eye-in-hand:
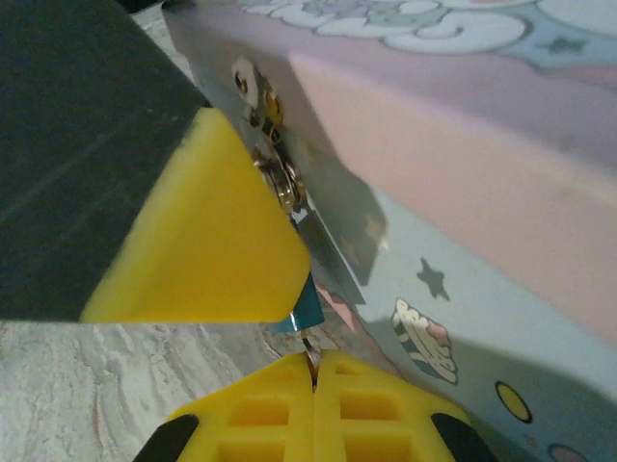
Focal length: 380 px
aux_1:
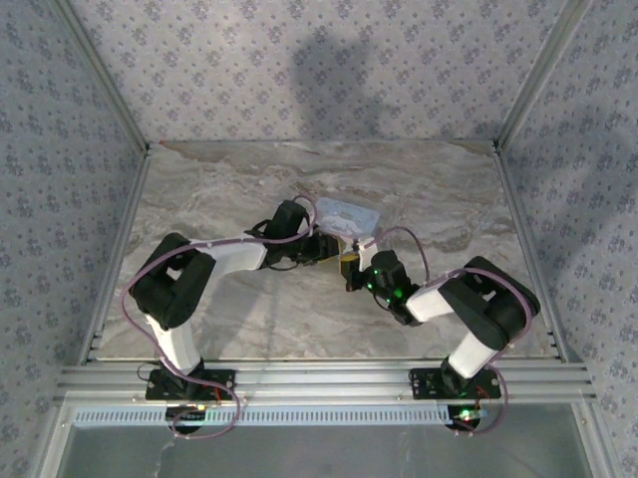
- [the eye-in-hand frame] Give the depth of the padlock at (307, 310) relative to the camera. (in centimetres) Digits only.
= 8.5
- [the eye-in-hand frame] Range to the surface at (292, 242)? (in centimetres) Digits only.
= 7.4
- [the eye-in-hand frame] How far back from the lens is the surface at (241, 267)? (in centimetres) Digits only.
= 6.4
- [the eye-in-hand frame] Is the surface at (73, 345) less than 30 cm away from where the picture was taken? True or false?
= True
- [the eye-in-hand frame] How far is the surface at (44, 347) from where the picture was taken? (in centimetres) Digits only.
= 19.3
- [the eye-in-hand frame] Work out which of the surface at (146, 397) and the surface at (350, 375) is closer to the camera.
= surface at (350, 375)
